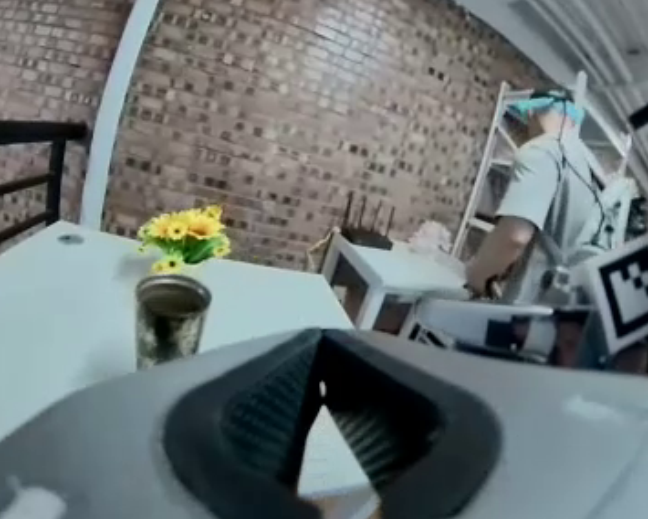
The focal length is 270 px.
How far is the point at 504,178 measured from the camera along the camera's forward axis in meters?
1.73

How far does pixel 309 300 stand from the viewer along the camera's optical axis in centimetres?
71.3

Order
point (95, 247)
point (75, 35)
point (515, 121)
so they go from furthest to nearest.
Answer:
point (515, 121)
point (75, 35)
point (95, 247)

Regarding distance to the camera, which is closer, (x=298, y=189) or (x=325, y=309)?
(x=325, y=309)

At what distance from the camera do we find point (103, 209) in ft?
3.71

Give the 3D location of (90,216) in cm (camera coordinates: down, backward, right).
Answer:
(-14.1, -99.3, -105.0)

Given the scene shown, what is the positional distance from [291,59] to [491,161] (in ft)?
4.62

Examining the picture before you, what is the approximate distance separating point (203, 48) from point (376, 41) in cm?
89.4

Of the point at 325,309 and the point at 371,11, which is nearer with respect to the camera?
the point at 325,309

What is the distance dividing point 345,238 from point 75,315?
1.15 metres

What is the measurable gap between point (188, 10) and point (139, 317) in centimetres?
139.4

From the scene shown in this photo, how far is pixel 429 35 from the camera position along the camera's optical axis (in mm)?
1180

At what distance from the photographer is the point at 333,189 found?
1414mm

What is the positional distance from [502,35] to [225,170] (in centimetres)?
202.0

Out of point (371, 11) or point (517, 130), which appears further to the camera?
point (517, 130)

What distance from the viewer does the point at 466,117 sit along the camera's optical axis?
145.7cm

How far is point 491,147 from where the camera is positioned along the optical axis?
1.54 meters

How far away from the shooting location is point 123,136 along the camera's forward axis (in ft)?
3.33

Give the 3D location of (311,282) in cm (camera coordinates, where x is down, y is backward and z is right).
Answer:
(6.7, -81.1, -3.6)

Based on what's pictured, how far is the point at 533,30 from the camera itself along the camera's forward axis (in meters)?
1.31

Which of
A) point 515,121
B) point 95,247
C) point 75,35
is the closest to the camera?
point 95,247

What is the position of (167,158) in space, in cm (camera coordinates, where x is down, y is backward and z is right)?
(-45.6, -112.1, -75.1)

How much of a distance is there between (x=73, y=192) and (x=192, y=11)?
107.6cm
